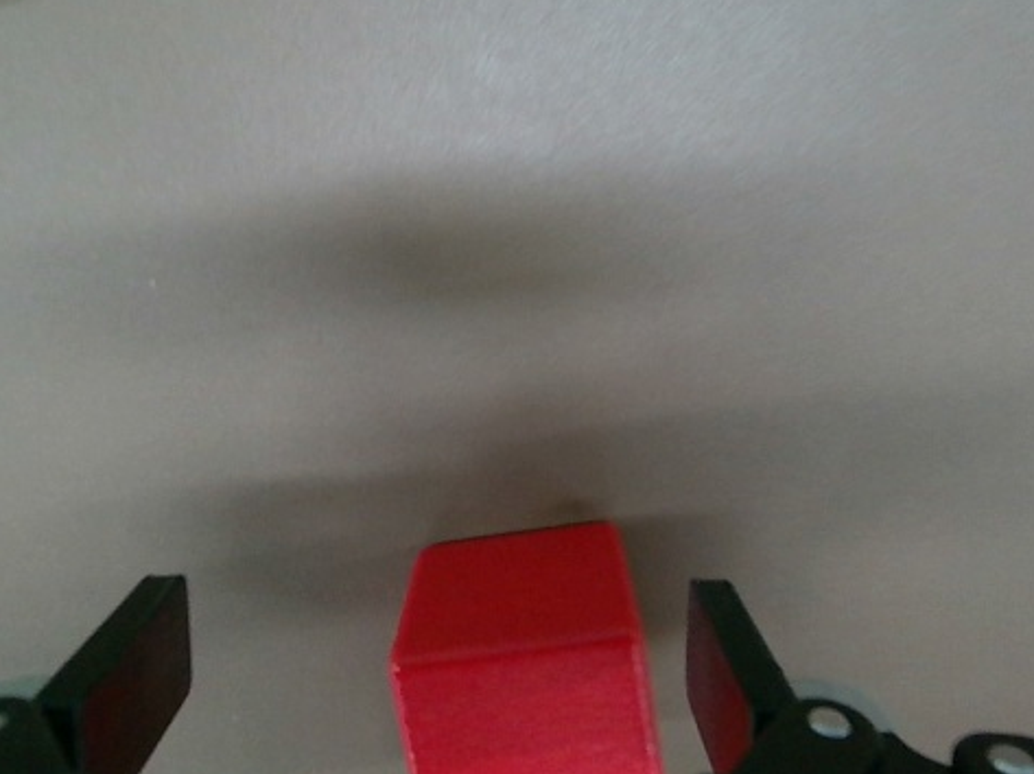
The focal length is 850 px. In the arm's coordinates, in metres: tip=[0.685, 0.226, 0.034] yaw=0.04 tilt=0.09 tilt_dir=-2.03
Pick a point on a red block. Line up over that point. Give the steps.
Red block: pixel (519, 663)
Where the gripper would land: (459, 505)
Error right in the image ≈ 0.015 m
Error up in the image ≈ -0.012 m
Image right, in the arm's axes = (cos(yaw), sin(yaw)) = (cos(0.04), sin(0.04)) = (0.999, 0.040)
Image up, in the arm's axes = (-sin(yaw), cos(yaw)) = (-0.040, 0.999)
Move = error right × image right + error up × image up = 0.015 × (0.999, 0.040) + (-0.012) × (-0.040, 0.999) = (0.015, -0.011) m
Goal = tip + move = (0.685, 0.226) + (0.015, -0.011) = (0.700, 0.215) m
Length of the move = √(0.015² + (-0.011)²) = 0.019 m
Lined up before moving (within 0.02 m)? 0.019 < 0.02, so yes
